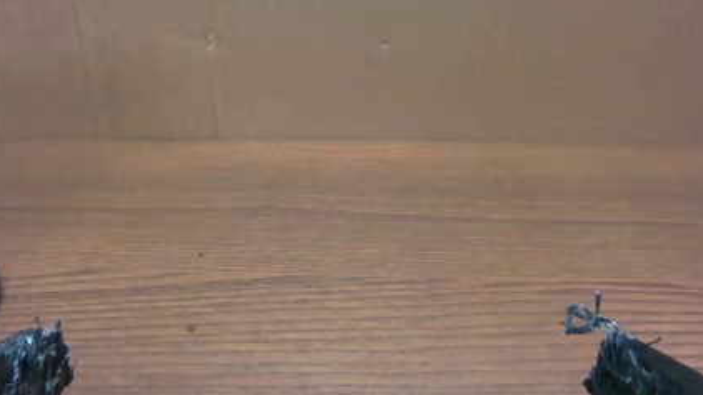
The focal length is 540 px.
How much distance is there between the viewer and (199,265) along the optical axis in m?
0.423

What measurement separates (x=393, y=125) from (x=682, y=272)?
1.058 feet

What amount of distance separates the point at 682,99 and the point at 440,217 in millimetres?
335

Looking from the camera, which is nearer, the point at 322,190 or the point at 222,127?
the point at 322,190

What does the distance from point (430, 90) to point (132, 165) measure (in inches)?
13.37

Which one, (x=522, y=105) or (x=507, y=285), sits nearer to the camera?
(x=507, y=285)

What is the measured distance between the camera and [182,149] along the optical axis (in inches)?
24.18

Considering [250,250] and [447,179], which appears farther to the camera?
[447,179]

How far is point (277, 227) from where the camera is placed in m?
0.472

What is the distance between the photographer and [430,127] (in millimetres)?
627

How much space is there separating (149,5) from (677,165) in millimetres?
591

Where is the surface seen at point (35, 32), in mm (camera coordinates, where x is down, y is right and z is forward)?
(-186, -357, 584)

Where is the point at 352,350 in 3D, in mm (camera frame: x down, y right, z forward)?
(96, 0, 348)

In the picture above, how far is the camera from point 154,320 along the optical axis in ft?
1.211

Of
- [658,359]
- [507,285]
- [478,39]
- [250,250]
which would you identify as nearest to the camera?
[658,359]

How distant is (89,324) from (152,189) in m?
0.192

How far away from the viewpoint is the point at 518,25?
0.567 m

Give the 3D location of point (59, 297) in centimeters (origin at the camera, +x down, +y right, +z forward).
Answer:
(7.2, -21.2, 38.9)

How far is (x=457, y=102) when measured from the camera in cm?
61.1

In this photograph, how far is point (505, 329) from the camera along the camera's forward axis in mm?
365

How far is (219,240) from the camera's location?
1.487ft

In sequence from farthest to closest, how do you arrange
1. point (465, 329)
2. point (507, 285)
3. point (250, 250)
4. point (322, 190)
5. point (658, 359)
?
point (322, 190) > point (250, 250) > point (507, 285) > point (465, 329) > point (658, 359)

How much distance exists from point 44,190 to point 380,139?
1.193 feet
